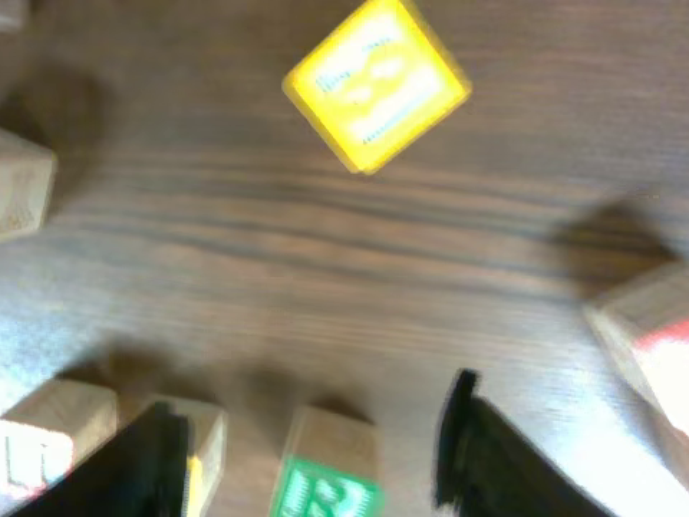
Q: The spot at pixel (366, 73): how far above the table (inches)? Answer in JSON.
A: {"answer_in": 1.2}
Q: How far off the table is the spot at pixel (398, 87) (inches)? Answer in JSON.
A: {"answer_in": 1.2}
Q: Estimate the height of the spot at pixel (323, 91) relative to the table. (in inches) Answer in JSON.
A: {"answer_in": 1.2}
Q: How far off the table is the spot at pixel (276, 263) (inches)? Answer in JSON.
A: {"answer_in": 0.0}
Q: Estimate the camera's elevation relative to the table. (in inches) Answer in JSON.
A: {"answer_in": 6.0}
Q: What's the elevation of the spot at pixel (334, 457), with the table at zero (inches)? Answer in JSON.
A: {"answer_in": 1.0}
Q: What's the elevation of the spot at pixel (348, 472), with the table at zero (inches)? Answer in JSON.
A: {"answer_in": 1.2}
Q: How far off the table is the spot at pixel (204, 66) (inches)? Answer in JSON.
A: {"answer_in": 0.0}
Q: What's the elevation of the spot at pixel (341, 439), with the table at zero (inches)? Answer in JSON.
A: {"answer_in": 0.6}
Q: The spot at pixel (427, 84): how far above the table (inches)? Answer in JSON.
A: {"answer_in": 1.2}
